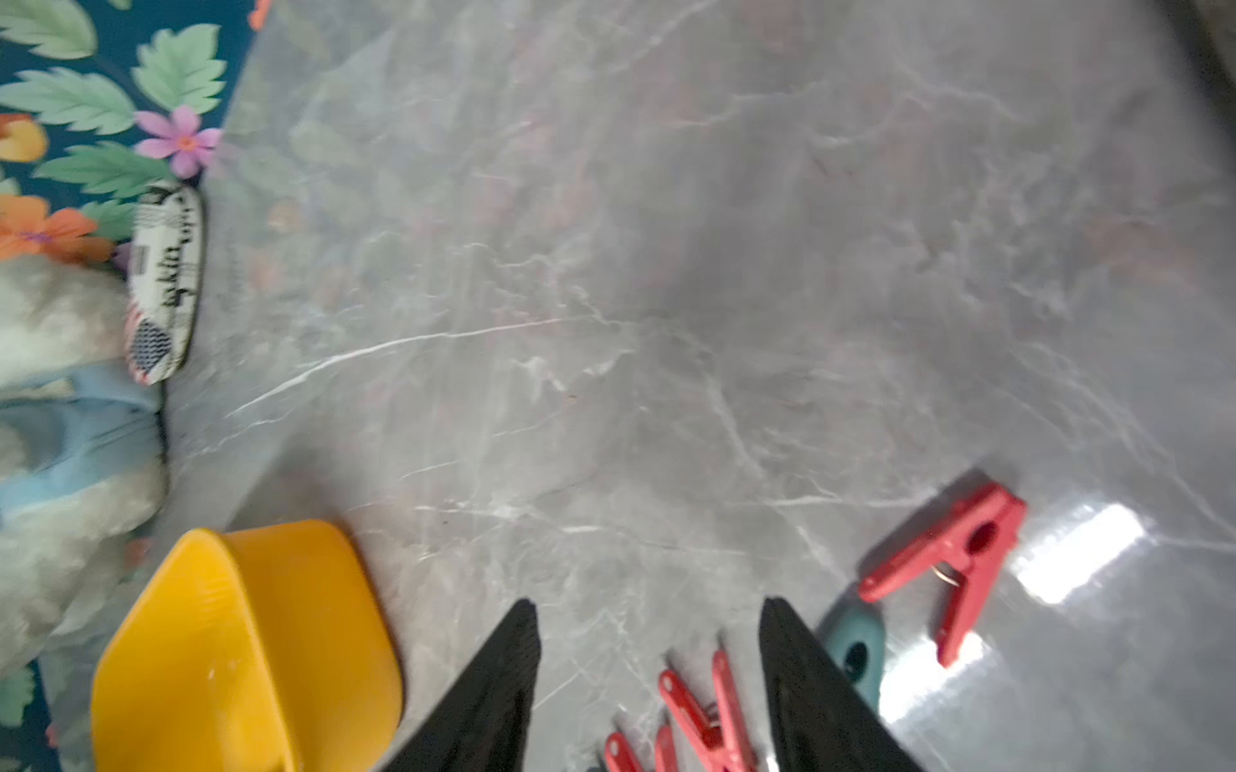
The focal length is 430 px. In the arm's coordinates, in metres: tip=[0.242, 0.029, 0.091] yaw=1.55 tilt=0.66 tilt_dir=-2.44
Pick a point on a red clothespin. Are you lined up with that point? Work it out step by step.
Red clothespin: pixel (972, 540)
Spot straight below the gripper: (740, 514)
Offset right in the image ≈ 0.075 m
Offset up in the image ≈ 0.003 m
Image right, in the arm's axes = (cos(yaw), sin(yaw)) = (cos(1.55), sin(1.55)) = (0.021, 1.000)
Image up, in the arm's axes = (-sin(yaw), cos(yaw)) = (-1.000, 0.021)
Move = offset right * image right + offset up * image up = 0.075 * (0.021, 1.000) + 0.003 * (-1.000, 0.021) = (-0.001, 0.075) m
Target = tip + move = (0.242, 0.029) + (-0.001, 0.075) = (0.241, 0.104) m
Length of the move = sqrt((-0.001)^2 + 0.075^2) = 0.075 m
Lined up (within 0.02 m)? 0.075 >= 0.02, so no
